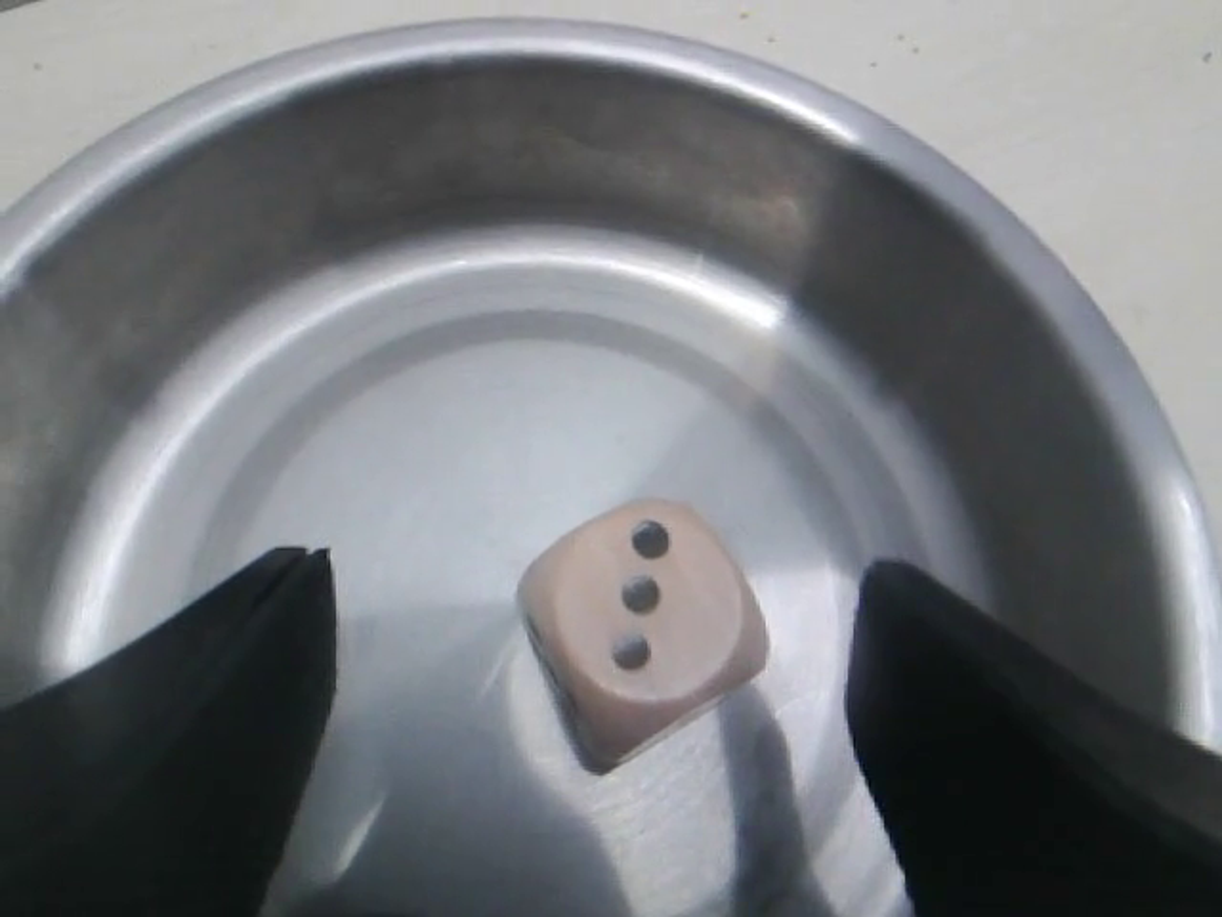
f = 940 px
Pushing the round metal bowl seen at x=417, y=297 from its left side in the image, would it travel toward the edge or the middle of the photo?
The middle.
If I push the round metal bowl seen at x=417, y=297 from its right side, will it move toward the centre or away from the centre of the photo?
Away from the centre.
